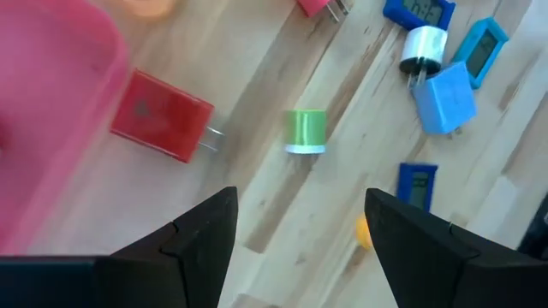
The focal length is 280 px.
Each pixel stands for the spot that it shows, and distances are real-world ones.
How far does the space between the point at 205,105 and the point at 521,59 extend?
0.36 meters

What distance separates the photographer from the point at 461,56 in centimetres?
27.5

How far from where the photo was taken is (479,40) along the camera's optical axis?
274 millimetres

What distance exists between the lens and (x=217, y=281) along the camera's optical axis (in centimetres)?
8.1

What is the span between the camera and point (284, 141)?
9.50 inches

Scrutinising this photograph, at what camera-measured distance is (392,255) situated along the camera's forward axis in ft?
0.28

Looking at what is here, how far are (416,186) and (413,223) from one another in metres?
0.23

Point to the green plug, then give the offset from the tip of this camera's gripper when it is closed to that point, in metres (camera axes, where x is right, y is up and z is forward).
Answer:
(304, 131), offset (0.012, 0.038, 0.104)

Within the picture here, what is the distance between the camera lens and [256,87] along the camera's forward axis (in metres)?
0.23

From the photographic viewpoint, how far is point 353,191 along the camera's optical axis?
270 millimetres

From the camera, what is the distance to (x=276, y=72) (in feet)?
0.75

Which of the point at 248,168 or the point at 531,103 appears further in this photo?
the point at 531,103

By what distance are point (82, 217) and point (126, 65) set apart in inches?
4.56

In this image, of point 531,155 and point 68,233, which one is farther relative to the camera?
point 531,155

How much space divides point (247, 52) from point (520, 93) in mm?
323

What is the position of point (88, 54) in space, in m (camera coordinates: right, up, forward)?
(-0.128, 0.070, 0.188)

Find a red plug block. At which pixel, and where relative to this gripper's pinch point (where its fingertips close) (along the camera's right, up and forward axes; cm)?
(163, 115), offset (-8.5, 4.7, 7.6)

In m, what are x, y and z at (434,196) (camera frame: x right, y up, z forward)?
(0.174, -0.044, 0.302)

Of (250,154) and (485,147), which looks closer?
(250,154)
